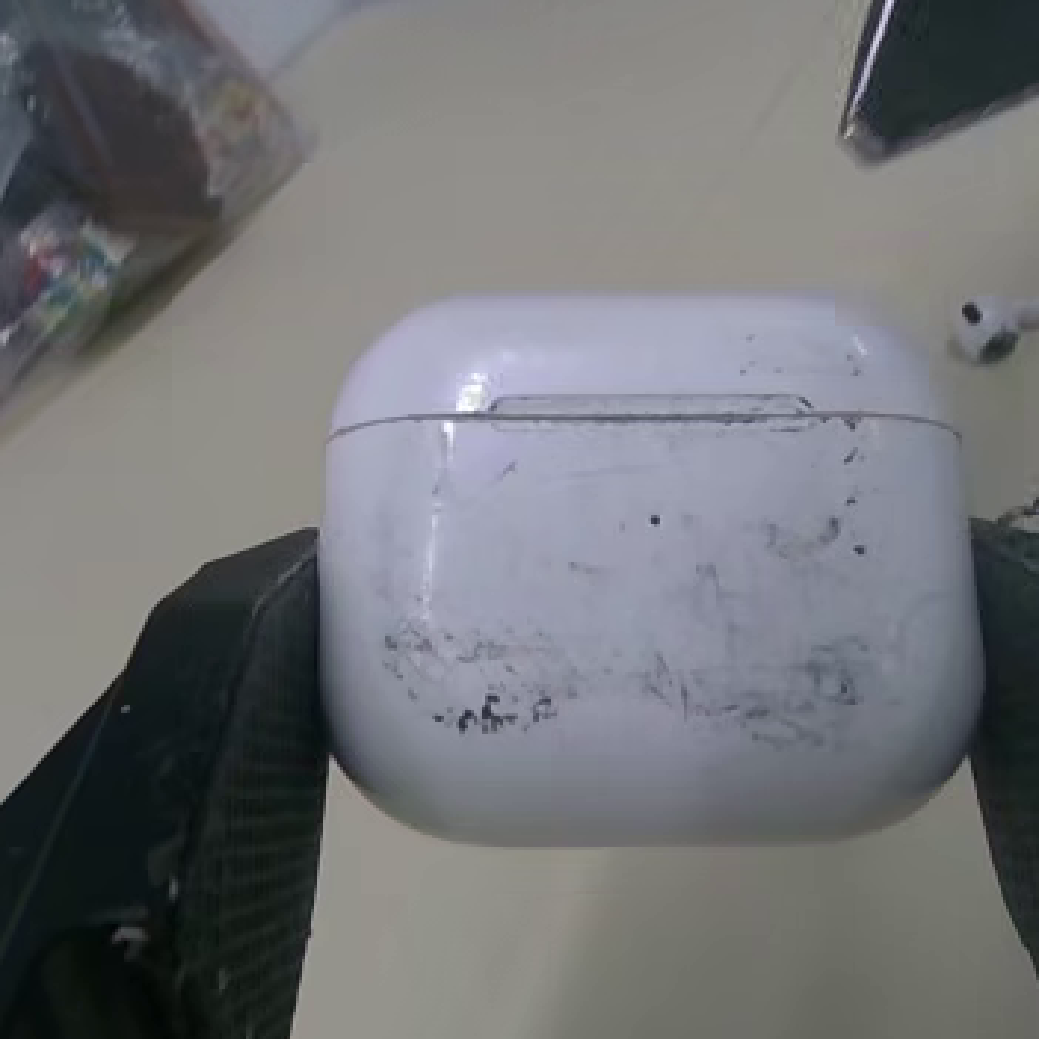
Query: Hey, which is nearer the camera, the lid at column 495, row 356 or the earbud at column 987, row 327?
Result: I'd say the lid.
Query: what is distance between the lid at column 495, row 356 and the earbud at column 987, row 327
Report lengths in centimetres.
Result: Just about 23.0 cm.
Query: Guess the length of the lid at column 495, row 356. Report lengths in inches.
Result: Maybe 1.8 in.
